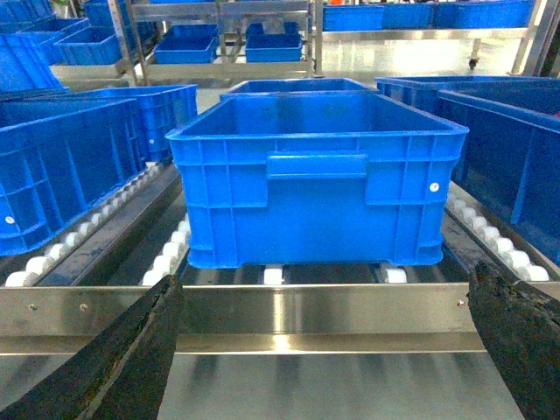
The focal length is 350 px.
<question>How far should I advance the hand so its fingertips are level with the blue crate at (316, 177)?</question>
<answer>253mm</answer>
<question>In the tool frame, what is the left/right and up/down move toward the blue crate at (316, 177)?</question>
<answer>right by 17mm / down by 73mm</answer>
